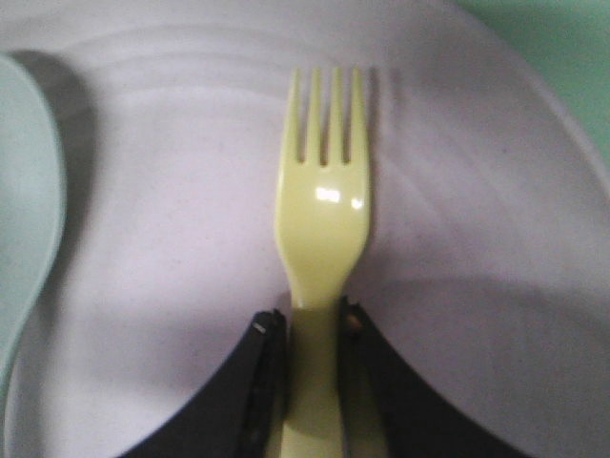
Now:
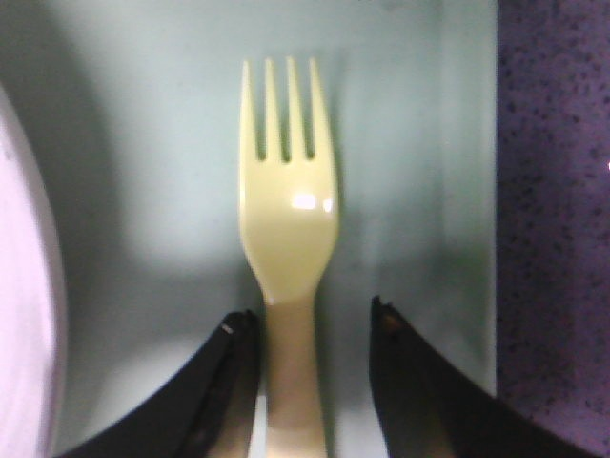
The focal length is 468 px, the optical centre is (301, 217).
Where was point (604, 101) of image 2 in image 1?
out of view
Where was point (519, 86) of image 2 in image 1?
out of view
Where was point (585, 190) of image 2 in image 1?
out of view
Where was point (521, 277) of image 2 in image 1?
out of view
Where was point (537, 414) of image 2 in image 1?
out of view
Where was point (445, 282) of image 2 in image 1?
out of view
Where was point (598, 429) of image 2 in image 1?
out of view
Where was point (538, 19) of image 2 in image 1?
out of view
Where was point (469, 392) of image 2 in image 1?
on the gripper
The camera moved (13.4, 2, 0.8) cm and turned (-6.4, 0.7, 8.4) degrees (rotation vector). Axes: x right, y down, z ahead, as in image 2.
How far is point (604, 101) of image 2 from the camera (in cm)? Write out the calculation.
Same point in image 1: out of view, so can't triangulate
Depth by eye ≈ 11.9 cm
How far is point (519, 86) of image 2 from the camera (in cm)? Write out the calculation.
Same point in image 1: out of view, so can't triangulate
Depth by eye ≈ 11.9 cm
